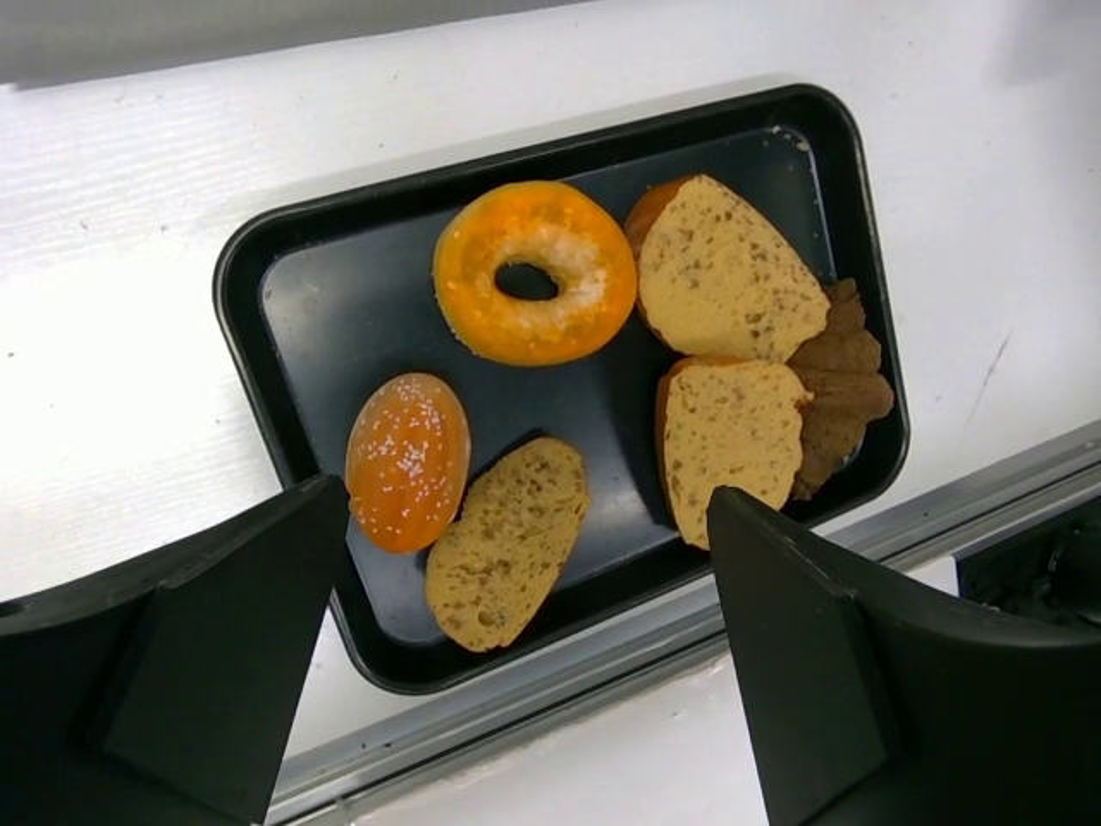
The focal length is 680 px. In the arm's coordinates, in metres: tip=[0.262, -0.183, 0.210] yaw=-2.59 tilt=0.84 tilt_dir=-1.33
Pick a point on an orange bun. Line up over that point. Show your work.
Orange bun: pixel (406, 465)
Going straight down, the gripper lands at: (424, 424)
Error right in the image ~ -0.008 m
Error up in the image ~ -0.017 m
Image right, in the arm's axes = (cos(yaw), sin(yaw)) = (cos(-2.59), sin(-2.59)) = (-0.852, -0.524)
Image up, in the arm's axes = (-sin(yaw), cos(yaw)) = (0.524, -0.852)
Move = error right * image right + error up * image up = -0.008 * (-0.852, -0.524) + (-0.017) * (0.524, -0.852) = (-0.002, 0.019) m
Goal = tip + move = (0.262, -0.183) + (-0.002, 0.019) = (0.260, -0.164) m
Distance to move = sqrt((-0.002)**2 + 0.019**2) = 0.019 m
Lined up already (within 0.02 m)? 0.019 < 0.02, so yes
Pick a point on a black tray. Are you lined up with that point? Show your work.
Black tray: pixel (322, 284)
Going straight down, the gripper lands at: (424, 424)
Error right in the image ~ -0.042 m
Error up in the image ~ 0.062 m
Image right, in the arm's axes = (cos(yaw), sin(yaw)) = (cos(-2.59), sin(-2.59)) = (-0.852, -0.524)
Image up, in the arm's axes = (-sin(yaw), cos(yaw)) = (0.524, -0.852)
Move = error right * image right + error up * image up = -0.042 * (-0.852, -0.524) + 0.062 * (0.524, -0.852) = (0.068, -0.031) m
Goal = tip + move = (0.262, -0.183) + (0.068, -0.031) = (0.330, -0.214) m
Distance to move = sqrt(0.068**2 + (-0.031)**2) = 0.075 m
Lined up (within 0.02 m)? 0.075 >= 0.02, so no
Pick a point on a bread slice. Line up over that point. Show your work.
Bread slice: pixel (499, 560)
Going straight down, the gripper lands at: (424, 424)
Error right in the image ~ 0.038 m
Error up in the image ~ -0.069 m
Image right, in the arm's axes = (cos(yaw), sin(yaw)) = (cos(-2.59), sin(-2.59)) = (-0.852, -0.524)
Image up, in the arm's axes = (-sin(yaw), cos(yaw)) = (0.524, -0.852)
Move = error right * image right + error up * image up = 0.038 * (-0.852, -0.524) + (-0.069) * (0.524, -0.852) = (-0.069, 0.039) m
Goal = tip + move = (0.262, -0.183) + (-0.069, 0.039) = (0.193, -0.144) m
Distance to move = sqrt((-0.069)**2 + 0.039**2) = 0.079 m
Lined up already (within 0.02 m)? 0.079 >= 0.02, so no
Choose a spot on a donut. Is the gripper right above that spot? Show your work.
Donut: pixel (544, 224)
Going straight down, the gripper lands at: (424, 424)
Error right in the image ~ 0.055 m
Error up in the image ~ 0.089 m
Image right, in the arm's axes = (cos(yaw), sin(yaw)) = (cos(-2.59), sin(-2.59)) = (-0.852, -0.524)
Image up, in the arm's axes = (-sin(yaw), cos(yaw)) = (0.524, -0.852)
Move = error right * image right + error up * image up = 0.055 * (-0.852, -0.524) + 0.089 * (0.524, -0.852) = (0.000, -0.105) m
Goal = tip + move = (0.262, -0.183) + (0.000, -0.105) = (0.262, -0.288) m
Distance to move = sqrt(0.000**2 + (-0.105)**2) = 0.105 m
Lined up (within 0.02 m)? 0.105 >= 0.02, so no
